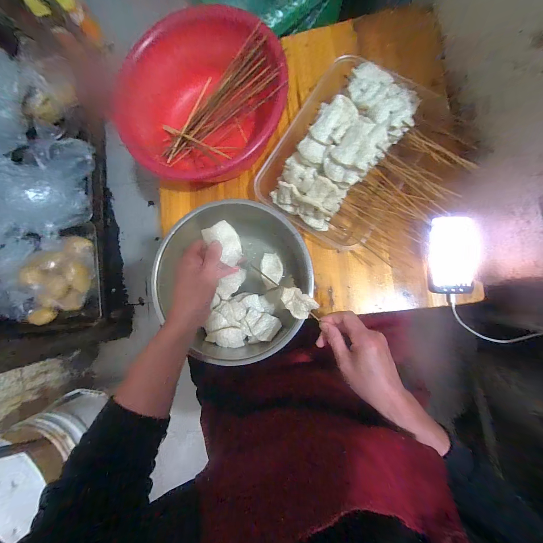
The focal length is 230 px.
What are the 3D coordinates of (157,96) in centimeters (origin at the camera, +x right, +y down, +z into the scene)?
(-26.3, -40.2, 53.5)

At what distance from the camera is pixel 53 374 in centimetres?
107.8

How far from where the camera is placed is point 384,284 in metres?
0.504

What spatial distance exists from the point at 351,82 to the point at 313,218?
0.235m

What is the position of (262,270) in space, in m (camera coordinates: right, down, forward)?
(-0.019, -0.002, 0.507)

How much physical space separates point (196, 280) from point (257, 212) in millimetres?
209

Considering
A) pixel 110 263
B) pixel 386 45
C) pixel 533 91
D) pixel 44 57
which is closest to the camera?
pixel 533 91

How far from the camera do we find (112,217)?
124.5cm

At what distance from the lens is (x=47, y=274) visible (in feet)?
3.084

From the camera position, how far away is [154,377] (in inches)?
13.31

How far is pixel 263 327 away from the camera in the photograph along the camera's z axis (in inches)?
18.28

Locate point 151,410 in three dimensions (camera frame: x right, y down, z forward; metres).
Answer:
(-0.174, 0.201, 0.337)

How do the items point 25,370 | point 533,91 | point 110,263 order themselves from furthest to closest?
point 110,263 → point 25,370 → point 533,91

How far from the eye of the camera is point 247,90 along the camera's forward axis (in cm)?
48.4

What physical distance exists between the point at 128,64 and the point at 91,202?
2.234 feet

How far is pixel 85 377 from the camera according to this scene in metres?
1.214

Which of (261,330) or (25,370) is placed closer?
(261,330)

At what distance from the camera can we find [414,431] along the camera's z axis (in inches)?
11.28

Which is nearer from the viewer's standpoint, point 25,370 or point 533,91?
point 533,91

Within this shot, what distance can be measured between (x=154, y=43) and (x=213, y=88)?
0.511 ft

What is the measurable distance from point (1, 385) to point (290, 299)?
4.125 ft

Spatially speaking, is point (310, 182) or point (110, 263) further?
point (110, 263)

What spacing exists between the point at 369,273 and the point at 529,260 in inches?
9.61
